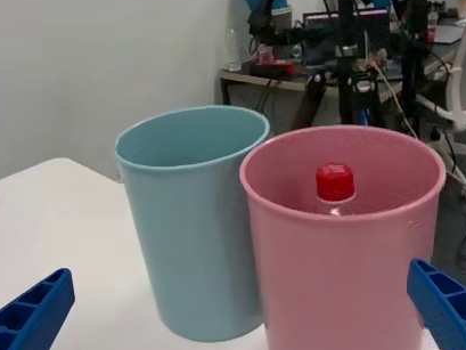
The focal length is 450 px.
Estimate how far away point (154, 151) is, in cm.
53.2
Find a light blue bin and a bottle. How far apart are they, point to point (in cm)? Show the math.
Light blue bin: at (188, 204), depth ~ 41.5 cm
Bottle: at (334, 188), depth ~ 33.9 cm
Difference across the image ~ 12.0 cm
Depth difference = 41.5 - 33.9 = 7.6 cm
Total distance = sqrt(difference across the image**2 + depth difference**2) = sqrt(12.0**2 + 7.6**2) = 14.2 cm
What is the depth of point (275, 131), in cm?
235.2
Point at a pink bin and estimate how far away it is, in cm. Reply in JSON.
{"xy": [340, 320], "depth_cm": 34.3}
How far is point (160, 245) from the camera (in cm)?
44.9
